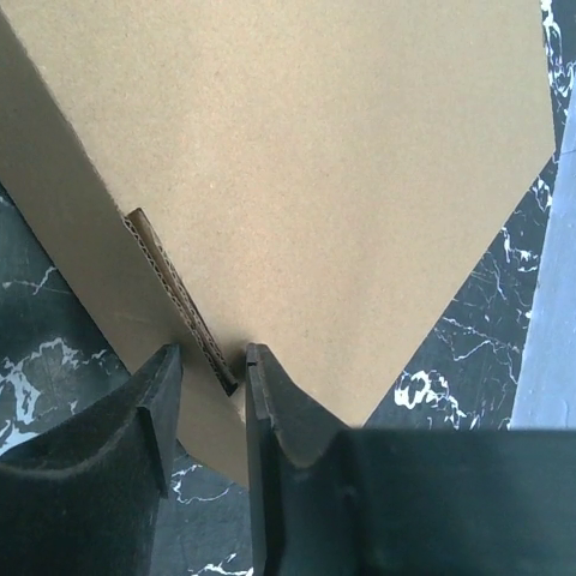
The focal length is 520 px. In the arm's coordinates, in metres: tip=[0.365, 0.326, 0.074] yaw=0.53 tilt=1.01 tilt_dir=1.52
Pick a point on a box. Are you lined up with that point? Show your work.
Box: pixel (267, 159)
Spot straight below the gripper: (210, 354)
Gap right in the image ≈ 0.013 m
Gap up in the image ≈ 0.055 m
Image right, in the arm's axes = (cos(yaw), sin(yaw)) = (cos(0.53), sin(0.53)) = (0.863, 0.506)
Image up, in the arm's axes = (-sin(yaw), cos(yaw)) = (-0.506, 0.863)
Move = gap right × image right + gap up × image up = 0.013 × (0.863, 0.506) + 0.055 × (-0.506, 0.863) = (-0.017, 0.054) m
New position = tip + move = (0.365, 0.326) + (-0.017, 0.054) = (0.348, 0.380) m
Length of the move = √((-0.017)² + 0.054²) = 0.057 m
Lined up (within 0.02 m)? 0.057 ≥ 0.02, so no
